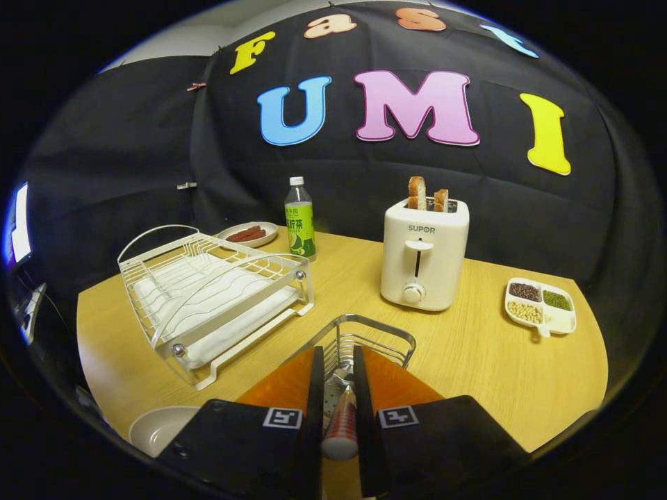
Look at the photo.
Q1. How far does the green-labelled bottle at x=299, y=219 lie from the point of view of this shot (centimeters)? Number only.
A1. 46.7

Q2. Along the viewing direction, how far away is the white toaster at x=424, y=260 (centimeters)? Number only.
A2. 28.3

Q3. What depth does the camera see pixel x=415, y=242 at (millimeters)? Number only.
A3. 277

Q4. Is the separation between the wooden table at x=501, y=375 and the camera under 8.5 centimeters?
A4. No.

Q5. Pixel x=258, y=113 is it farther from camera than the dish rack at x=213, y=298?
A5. Yes.

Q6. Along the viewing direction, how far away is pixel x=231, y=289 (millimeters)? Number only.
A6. 386

